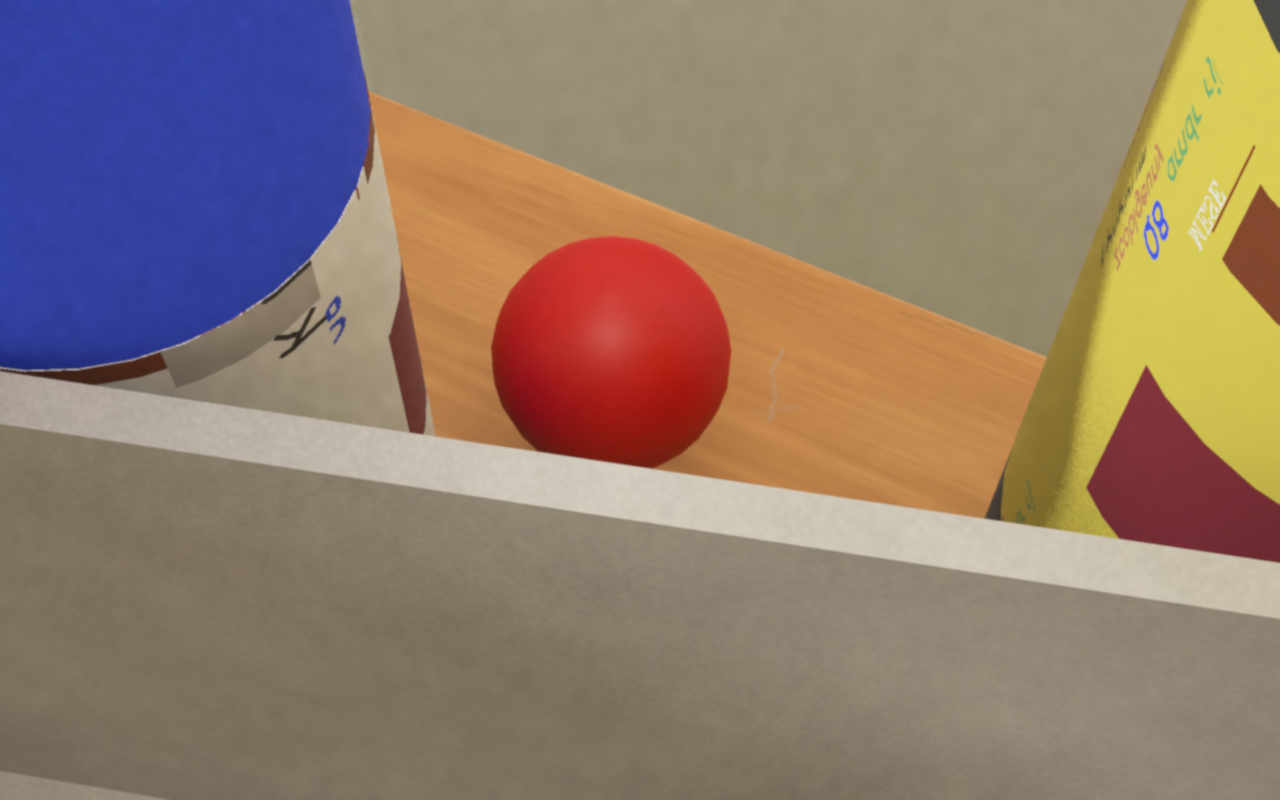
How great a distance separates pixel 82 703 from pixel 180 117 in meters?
0.107

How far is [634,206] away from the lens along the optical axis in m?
0.322

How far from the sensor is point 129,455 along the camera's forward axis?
158 millimetres

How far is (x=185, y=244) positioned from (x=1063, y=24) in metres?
0.497

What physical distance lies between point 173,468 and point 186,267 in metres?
0.019

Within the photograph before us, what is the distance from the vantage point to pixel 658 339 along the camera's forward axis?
0.860 feet

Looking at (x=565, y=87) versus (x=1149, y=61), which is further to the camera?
(x=565, y=87)

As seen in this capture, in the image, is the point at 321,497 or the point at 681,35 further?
the point at 681,35

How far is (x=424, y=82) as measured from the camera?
0.808 metres

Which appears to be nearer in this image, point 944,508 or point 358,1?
point 944,508

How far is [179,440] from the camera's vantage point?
156 mm

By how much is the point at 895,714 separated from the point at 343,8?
93 mm

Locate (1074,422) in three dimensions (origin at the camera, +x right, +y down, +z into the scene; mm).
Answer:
(53, 3, 204)

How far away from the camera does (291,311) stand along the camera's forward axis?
0.176 m

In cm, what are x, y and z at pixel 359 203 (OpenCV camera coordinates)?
(-3.0, -2.1, 18.0)

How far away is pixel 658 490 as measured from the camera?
0.154 m

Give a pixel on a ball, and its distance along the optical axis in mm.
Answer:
(611, 353), 260 mm

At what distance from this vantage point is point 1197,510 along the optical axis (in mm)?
183
